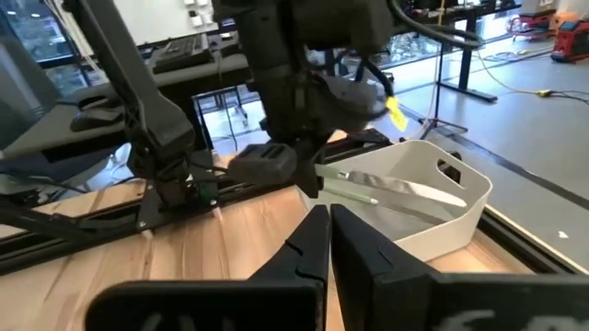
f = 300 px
Q1. In this photo, does the spot at (156, 27) lie less than 3 metres from the point the shot was taken from?
(a) No
(b) Yes
A1. b

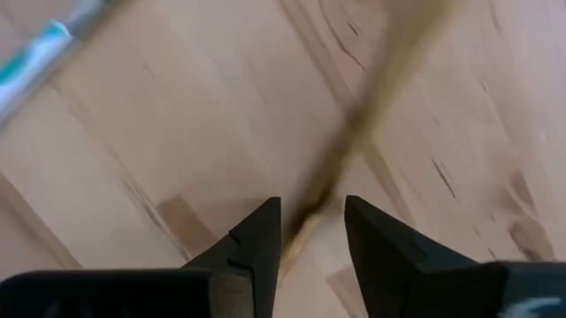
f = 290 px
Q2. In this photo, does the spot at (505, 218) lie less than 0.05 metres from the point the shot was taken from?
(a) Yes
(b) No
A2. b

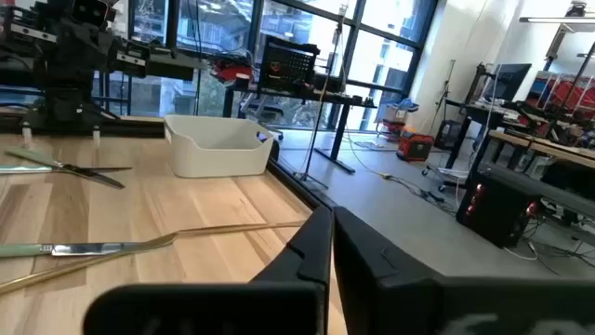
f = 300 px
Q3. In this photo, does the spot at (283, 122) lie less than 7 metres from the point the shot was taken from?
(a) Yes
(b) No
A3. a

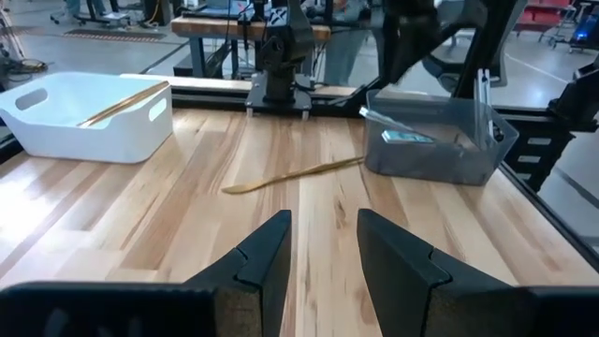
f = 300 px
Q4. In this photo, does the spot at (269, 109) lie less than 0.83 metres from the point the shot was taken from?
(a) Yes
(b) No
A4. a

